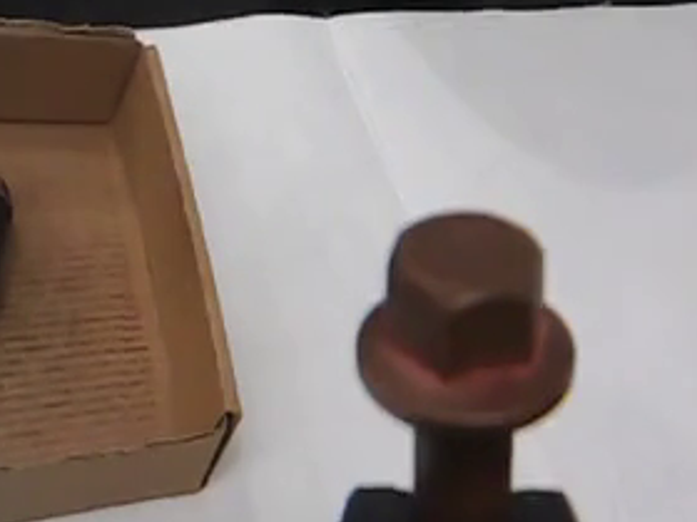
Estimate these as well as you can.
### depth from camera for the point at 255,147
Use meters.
0.472 meters.

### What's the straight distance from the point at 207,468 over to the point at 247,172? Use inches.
5.0 inches.

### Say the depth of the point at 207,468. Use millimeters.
380 millimeters.

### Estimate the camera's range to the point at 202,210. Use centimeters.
45.1 centimeters.

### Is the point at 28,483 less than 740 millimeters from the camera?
Yes.

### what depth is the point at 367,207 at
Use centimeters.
47.1 centimeters.

